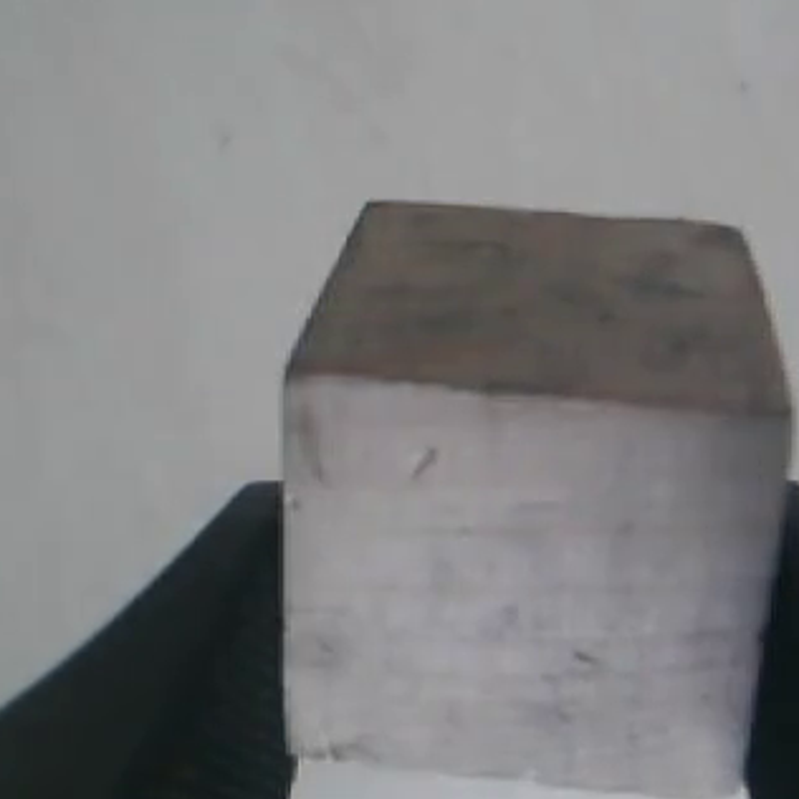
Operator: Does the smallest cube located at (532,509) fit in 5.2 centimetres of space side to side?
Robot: Yes.
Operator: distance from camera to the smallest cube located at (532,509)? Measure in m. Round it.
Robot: 0.09
